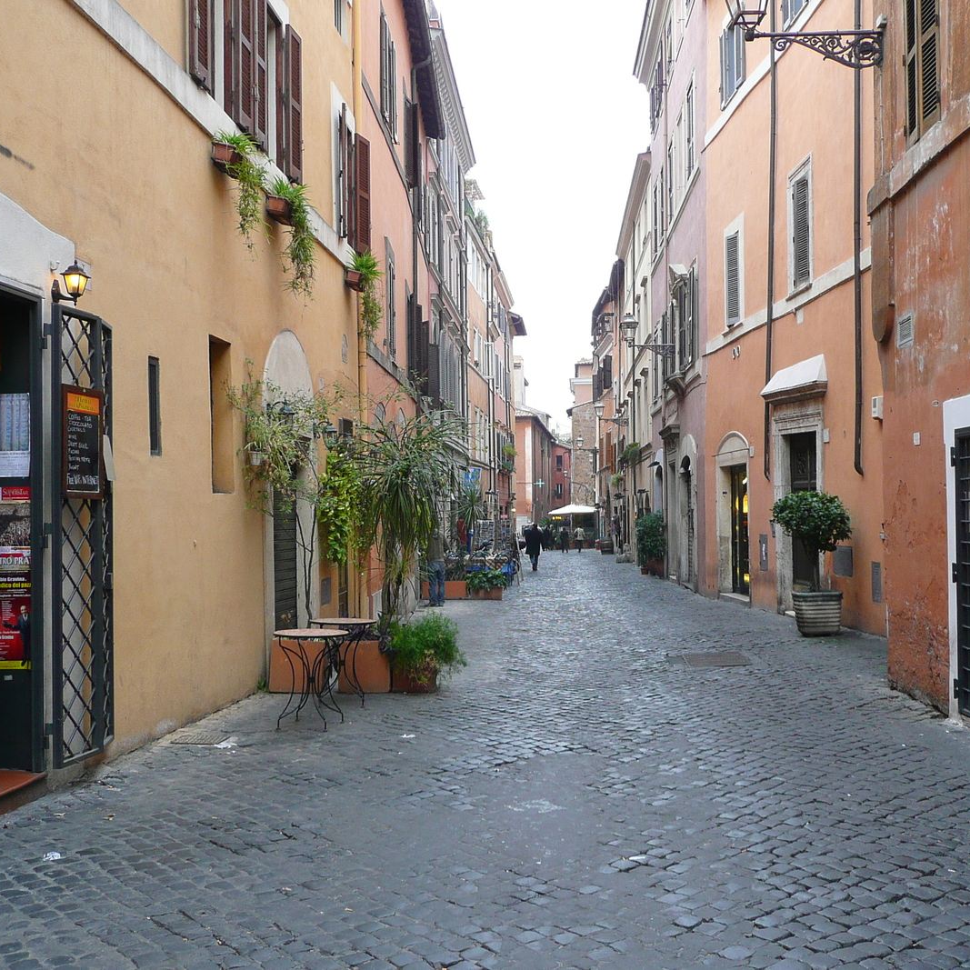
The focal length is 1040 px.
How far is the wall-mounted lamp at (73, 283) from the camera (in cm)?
599.2
